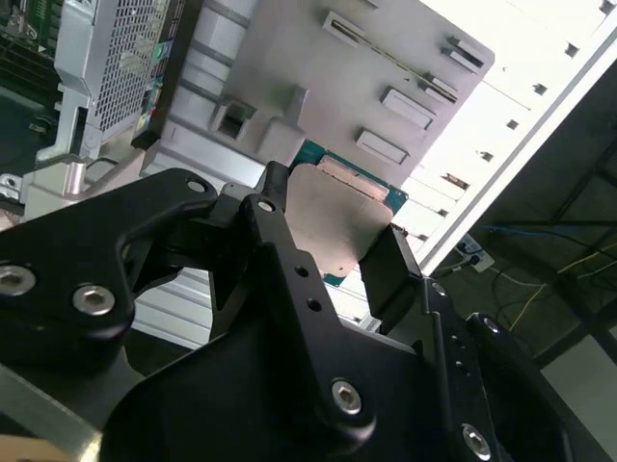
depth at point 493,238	138.8 centimeters
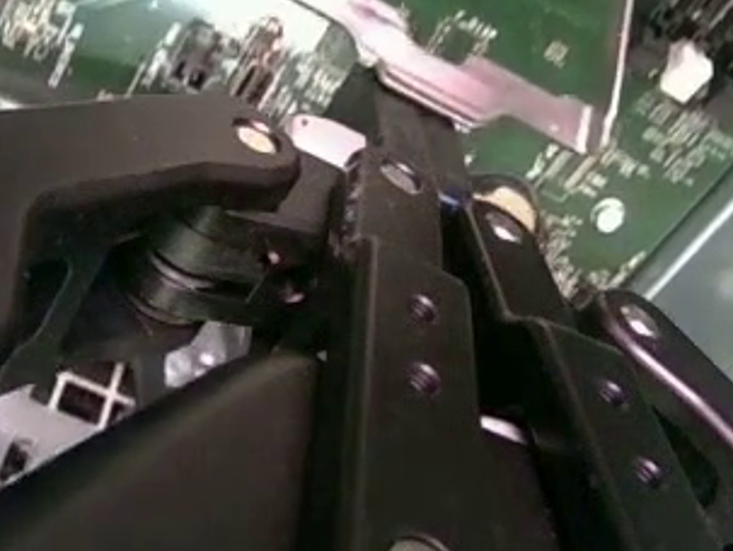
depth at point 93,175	9.2 centimeters
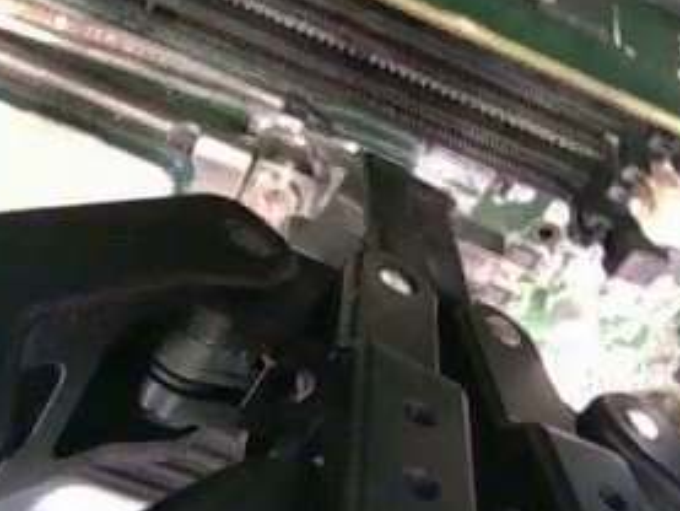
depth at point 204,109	15.6 centimeters
